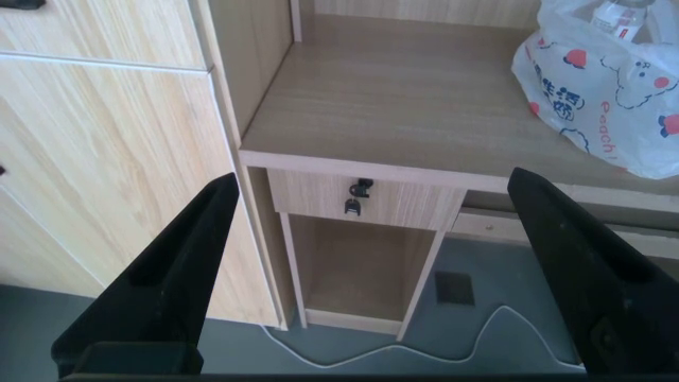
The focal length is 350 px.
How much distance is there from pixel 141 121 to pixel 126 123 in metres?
0.02

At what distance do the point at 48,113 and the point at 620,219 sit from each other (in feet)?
2.52

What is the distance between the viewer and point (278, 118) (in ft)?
1.58

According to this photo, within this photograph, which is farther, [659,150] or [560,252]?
[659,150]

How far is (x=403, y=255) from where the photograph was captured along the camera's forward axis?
3.066ft

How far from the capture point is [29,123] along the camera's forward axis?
45.2 cm

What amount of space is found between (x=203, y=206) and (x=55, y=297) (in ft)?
3.72

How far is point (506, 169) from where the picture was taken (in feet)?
1.41

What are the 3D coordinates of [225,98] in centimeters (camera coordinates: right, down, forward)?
(-12.8, -11.8, 40.4)

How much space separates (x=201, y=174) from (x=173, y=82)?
0.457ft

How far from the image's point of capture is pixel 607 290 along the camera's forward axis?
0.273 ft

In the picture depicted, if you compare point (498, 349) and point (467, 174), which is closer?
point (467, 174)

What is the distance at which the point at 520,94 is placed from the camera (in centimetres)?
53.1

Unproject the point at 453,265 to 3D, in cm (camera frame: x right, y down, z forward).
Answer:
(34.6, 19.3, 102.9)

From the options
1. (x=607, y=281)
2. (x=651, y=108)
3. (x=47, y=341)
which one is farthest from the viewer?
(x=47, y=341)

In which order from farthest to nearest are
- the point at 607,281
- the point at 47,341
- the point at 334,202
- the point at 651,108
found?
the point at 47,341 > the point at 334,202 > the point at 651,108 > the point at 607,281

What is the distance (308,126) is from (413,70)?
0.22m

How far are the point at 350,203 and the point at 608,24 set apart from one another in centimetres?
34.7

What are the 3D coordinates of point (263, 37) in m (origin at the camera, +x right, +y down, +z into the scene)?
(-0.100, -0.226, 0.484)

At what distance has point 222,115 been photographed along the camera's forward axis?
1.341 feet

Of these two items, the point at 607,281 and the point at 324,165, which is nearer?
the point at 607,281

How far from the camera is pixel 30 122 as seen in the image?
45.1cm

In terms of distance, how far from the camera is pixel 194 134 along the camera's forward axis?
0.43 m
